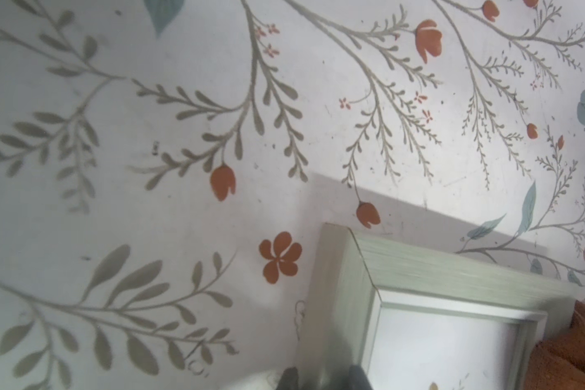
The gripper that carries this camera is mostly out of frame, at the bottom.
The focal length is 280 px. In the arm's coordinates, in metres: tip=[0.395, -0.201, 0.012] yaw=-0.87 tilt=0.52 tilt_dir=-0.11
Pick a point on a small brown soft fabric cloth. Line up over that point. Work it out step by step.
Small brown soft fabric cloth: at (578, 389)
Where the gripper would land: (321, 365)
Error right in the picture ≈ 0.126 m
Error up in the picture ≈ -0.030 m
Picture right, in the arm's axes = (cos(yaw), sin(yaw)) = (cos(-0.87), sin(-0.87)) = (0.645, -0.764)
Picture up, in the arm's axes = (-sin(yaw), cos(yaw)) = (0.764, 0.645)
Move = error right · picture right + error up · picture up = 0.126 · (0.645, -0.764) + (-0.030) · (0.764, 0.645) = (0.058, -0.116) m
Target = tip + move = (0.395, -0.201) + (0.058, -0.116) = (0.453, -0.317) m
Distance to move = √(0.058² + (-0.116)²) = 0.130 m
Lined up already (within 0.02 m)? 0.130 ≥ 0.02, so no
